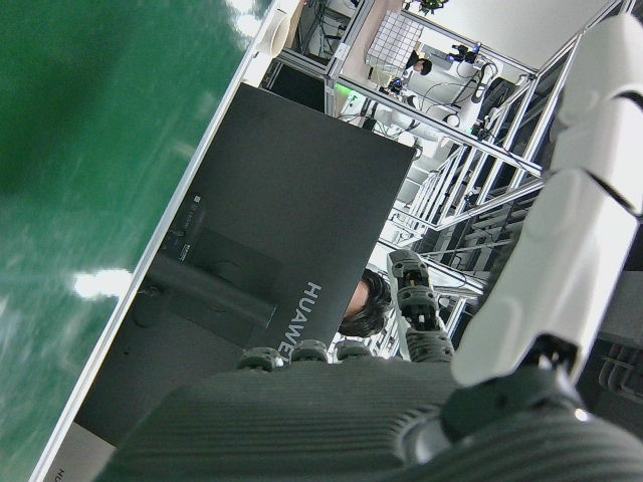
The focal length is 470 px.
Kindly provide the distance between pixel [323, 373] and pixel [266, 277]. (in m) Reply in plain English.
Roughly 0.521 metres in a straight line.
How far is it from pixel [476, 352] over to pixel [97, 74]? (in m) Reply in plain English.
The distance is about 0.134 metres.
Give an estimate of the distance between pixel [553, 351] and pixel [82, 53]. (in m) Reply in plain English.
Just about 0.139 metres.
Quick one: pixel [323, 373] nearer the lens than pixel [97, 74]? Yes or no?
Yes.
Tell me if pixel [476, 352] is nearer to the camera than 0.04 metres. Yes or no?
No.
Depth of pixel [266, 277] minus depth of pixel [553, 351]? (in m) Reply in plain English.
Pixel [266, 277] is 0.541 metres farther back.
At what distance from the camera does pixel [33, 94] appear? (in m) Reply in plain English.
0.121 metres.
